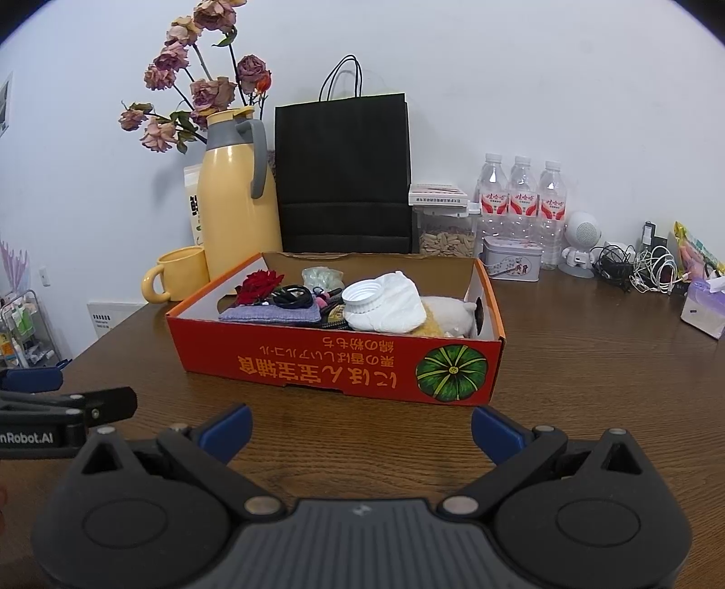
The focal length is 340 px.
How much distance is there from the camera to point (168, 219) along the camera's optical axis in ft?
2.562

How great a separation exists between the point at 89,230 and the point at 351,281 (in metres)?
1.040

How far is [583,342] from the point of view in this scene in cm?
36.5

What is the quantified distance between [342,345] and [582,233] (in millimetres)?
570

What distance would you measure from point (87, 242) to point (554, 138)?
1419 mm

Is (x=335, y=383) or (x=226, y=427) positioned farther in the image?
(x=335, y=383)

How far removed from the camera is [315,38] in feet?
1.705

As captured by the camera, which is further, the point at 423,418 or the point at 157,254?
the point at 157,254

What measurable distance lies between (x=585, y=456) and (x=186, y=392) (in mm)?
344

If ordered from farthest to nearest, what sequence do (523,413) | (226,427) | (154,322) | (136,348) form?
(154,322)
(136,348)
(523,413)
(226,427)

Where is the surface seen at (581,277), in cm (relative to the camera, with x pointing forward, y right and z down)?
(58.0, 44.4, -10.0)

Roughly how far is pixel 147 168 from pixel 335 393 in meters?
0.868

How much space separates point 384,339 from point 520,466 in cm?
19.7

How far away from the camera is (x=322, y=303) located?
0.390 metres

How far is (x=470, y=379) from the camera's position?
26.4 centimetres

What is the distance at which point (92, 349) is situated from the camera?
394 millimetres

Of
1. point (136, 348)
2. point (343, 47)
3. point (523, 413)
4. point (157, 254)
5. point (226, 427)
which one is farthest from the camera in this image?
point (157, 254)

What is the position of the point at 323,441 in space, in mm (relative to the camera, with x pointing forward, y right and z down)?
(256, -32, 91)

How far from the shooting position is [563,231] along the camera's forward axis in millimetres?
583

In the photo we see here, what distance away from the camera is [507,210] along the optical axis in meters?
0.586

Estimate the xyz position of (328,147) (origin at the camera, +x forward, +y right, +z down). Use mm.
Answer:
(546, -64, -324)

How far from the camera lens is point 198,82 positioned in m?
0.416

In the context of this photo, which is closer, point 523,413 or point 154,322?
point 523,413
